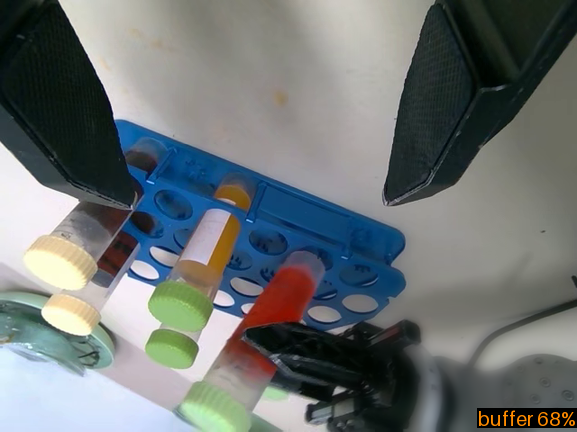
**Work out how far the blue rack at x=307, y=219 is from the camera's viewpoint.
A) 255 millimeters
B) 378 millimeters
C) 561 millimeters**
A

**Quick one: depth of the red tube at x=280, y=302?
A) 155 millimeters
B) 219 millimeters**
B

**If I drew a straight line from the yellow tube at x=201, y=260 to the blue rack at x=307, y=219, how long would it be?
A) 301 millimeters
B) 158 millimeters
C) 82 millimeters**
C

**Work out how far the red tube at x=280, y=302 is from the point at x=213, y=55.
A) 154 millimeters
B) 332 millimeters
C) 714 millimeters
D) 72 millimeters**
A

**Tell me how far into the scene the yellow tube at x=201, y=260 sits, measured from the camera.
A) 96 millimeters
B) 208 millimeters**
B

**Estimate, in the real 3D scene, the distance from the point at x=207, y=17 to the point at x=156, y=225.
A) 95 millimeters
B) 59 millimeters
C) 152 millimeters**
C

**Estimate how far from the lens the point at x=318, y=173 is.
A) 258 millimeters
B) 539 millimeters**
A

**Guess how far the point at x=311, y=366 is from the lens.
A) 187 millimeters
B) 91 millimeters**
A

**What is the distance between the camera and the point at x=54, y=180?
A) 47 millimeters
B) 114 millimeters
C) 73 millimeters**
C

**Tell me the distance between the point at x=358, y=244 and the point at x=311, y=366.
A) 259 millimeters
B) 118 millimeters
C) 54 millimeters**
B

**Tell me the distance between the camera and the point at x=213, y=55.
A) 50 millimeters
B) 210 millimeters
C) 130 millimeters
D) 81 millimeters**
B

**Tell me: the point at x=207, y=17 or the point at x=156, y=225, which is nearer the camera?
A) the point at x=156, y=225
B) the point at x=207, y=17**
B

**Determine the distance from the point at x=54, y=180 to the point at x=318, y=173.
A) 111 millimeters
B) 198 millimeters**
B

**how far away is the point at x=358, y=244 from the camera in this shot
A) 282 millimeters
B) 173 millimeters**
A

